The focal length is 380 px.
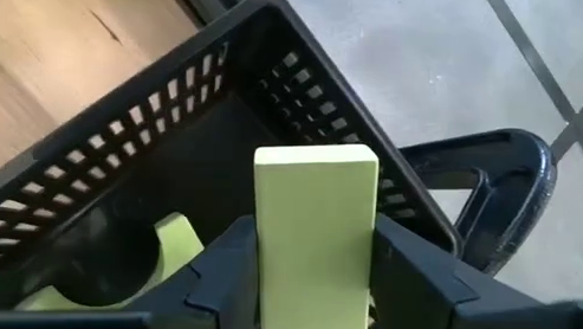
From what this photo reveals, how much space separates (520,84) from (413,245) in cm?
159.8

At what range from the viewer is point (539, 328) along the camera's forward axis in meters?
0.043

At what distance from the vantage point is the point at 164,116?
5.14 inches

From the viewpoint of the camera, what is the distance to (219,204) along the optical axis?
0.524ft

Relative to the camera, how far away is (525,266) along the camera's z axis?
1.371 metres

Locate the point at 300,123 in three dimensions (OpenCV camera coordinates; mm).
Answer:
(4, -16, 149)

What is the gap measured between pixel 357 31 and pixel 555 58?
90.5cm

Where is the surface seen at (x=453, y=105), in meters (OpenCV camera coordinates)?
(0.537, -0.194, 1.296)

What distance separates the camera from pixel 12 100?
137 millimetres

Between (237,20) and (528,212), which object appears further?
(528,212)

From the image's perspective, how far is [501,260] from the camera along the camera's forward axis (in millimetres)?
165

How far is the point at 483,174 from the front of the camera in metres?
0.189

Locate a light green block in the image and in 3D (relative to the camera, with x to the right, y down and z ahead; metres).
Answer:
[313,252], at (0.006, 0.022, 0.096)

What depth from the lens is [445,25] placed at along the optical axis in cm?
132.1

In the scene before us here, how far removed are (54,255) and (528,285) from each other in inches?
62.29

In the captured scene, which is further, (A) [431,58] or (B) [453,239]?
(A) [431,58]

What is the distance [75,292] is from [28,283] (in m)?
0.016

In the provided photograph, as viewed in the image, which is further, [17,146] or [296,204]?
[17,146]

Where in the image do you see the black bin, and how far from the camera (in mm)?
(128,188), 148 mm
